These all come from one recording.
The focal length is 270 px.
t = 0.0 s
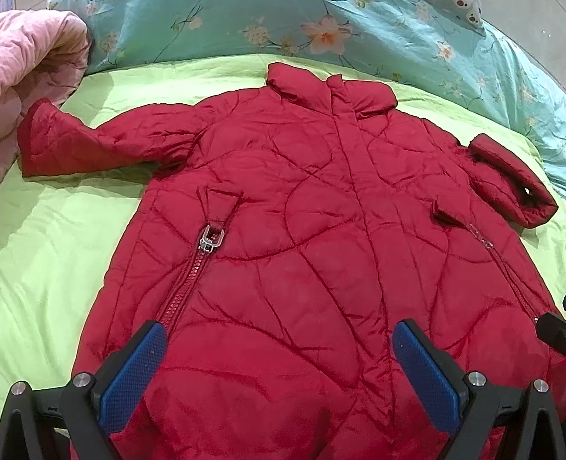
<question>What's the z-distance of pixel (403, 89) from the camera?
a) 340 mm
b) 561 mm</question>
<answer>b) 561 mm</answer>
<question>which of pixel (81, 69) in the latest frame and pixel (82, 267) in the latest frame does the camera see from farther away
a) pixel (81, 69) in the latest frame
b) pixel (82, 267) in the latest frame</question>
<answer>a) pixel (81, 69) in the latest frame</answer>
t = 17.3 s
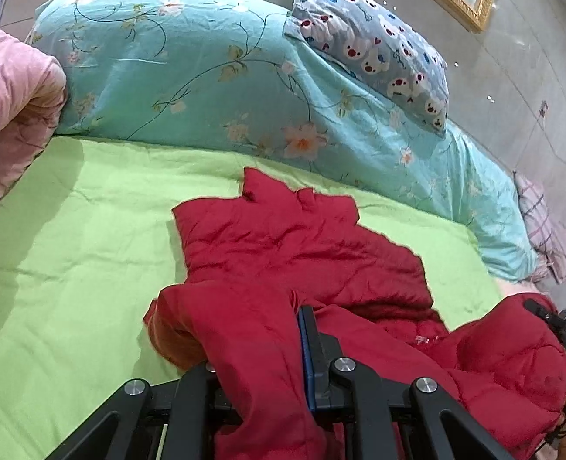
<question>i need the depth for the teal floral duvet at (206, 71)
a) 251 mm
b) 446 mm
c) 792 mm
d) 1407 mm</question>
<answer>b) 446 mm</answer>
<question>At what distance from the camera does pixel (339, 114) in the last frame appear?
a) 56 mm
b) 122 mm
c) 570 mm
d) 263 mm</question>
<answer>c) 570 mm</answer>
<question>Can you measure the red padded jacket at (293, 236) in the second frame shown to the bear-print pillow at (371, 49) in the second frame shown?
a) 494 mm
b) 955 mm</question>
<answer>a) 494 mm</answer>
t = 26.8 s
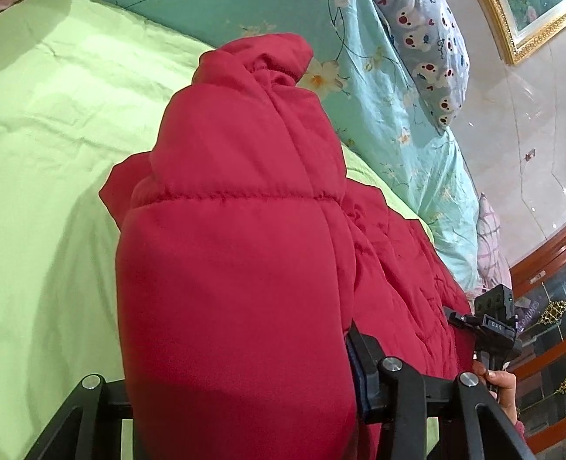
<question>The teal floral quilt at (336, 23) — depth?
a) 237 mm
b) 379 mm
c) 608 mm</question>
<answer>b) 379 mm</answer>
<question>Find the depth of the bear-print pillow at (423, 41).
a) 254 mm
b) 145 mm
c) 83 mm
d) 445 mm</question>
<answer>d) 445 mm</answer>
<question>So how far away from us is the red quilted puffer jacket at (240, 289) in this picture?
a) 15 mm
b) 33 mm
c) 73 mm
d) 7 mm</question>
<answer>c) 73 mm</answer>
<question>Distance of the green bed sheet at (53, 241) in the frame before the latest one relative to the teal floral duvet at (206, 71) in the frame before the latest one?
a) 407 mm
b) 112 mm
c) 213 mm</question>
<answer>a) 407 mm</answer>
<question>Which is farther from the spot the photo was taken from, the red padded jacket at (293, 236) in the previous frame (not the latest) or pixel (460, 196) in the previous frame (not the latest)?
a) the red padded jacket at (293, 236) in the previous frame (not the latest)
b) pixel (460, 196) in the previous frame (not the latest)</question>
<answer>b) pixel (460, 196) in the previous frame (not the latest)</answer>
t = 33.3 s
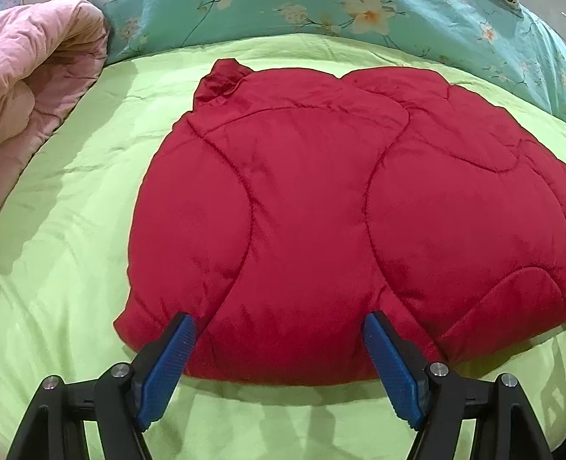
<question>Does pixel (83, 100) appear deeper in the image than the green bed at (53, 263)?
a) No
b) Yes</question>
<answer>b) Yes</answer>
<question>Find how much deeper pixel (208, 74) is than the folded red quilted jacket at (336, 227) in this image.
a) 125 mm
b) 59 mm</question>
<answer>a) 125 mm</answer>
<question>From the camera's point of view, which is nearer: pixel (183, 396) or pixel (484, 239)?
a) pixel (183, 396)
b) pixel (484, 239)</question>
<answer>b) pixel (484, 239)</answer>
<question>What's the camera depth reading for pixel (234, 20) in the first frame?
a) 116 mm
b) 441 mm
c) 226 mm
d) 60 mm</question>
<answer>b) 441 mm</answer>
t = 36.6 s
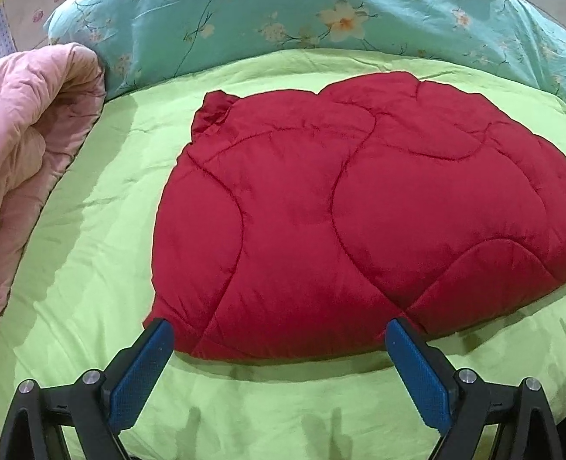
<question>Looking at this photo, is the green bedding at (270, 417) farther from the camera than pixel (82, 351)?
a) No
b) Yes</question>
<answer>a) No</answer>
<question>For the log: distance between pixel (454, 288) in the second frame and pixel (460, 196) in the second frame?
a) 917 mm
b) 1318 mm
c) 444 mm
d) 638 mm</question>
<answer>c) 444 mm</answer>
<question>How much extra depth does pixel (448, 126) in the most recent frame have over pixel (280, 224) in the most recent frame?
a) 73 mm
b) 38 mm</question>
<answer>b) 38 mm</answer>
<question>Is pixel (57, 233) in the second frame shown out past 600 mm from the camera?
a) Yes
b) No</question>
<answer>b) No</answer>
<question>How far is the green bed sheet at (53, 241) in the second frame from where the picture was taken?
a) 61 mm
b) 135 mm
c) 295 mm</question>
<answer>c) 295 mm</answer>
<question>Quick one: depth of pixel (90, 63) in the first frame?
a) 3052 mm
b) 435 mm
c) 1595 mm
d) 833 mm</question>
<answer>b) 435 mm</answer>
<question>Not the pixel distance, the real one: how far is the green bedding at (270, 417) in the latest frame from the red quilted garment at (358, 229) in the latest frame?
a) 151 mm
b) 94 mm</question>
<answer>a) 151 mm</answer>
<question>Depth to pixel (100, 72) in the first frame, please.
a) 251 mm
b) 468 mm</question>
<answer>b) 468 mm</answer>
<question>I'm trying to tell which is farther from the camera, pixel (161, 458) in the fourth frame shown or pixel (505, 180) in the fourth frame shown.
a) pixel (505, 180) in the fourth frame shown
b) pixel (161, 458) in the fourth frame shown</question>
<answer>a) pixel (505, 180) in the fourth frame shown</answer>
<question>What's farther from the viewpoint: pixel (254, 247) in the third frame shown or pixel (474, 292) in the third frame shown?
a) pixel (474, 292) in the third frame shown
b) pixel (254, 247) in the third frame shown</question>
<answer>a) pixel (474, 292) in the third frame shown</answer>
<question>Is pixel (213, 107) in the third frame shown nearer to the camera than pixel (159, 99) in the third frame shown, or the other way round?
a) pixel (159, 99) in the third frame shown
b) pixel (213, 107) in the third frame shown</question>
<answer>b) pixel (213, 107) in the third frame shown</answer>
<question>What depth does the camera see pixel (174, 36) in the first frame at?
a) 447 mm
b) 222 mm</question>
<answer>a) 447 mm</answer>
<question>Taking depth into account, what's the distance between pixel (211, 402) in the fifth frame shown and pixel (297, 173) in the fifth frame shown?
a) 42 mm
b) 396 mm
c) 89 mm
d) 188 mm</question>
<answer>d) 188 mm</answer>
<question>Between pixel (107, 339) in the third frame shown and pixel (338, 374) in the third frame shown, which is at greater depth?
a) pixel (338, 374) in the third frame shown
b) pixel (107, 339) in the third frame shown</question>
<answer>b) pixel (107, 339) in the third frame shown</answer>
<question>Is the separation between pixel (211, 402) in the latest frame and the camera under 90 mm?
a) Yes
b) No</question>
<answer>b) No</answer>
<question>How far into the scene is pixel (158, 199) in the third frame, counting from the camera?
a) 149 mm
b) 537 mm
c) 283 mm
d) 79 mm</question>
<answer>d) 79 mm</answer>
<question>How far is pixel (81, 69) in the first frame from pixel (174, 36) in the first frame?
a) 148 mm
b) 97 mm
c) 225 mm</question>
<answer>c) 225 mm</answer>
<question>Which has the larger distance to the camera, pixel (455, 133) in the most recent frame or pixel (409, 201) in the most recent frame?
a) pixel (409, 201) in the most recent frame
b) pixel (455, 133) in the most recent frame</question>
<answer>b) pixel (455, 133) in the most recent frame</answer>
